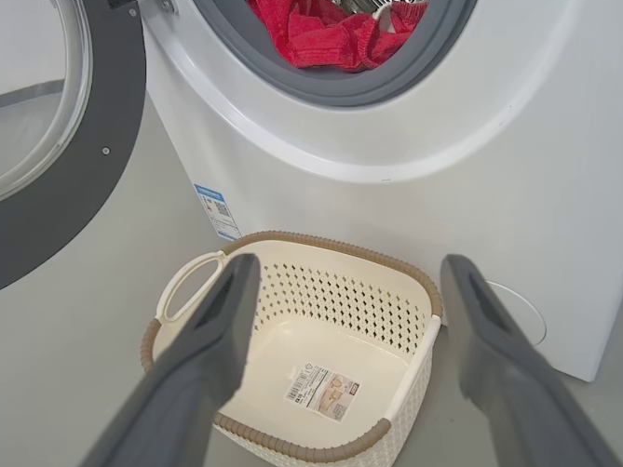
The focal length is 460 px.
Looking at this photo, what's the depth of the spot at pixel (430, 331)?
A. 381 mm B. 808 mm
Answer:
A
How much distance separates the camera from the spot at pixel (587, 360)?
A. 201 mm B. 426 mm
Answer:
B
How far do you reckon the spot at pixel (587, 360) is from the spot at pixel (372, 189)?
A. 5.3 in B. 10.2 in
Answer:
B
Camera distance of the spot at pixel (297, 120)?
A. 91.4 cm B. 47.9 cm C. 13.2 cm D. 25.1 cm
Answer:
B
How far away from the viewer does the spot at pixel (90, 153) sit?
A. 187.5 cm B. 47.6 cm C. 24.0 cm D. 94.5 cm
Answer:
B
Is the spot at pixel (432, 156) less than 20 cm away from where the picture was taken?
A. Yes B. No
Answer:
B
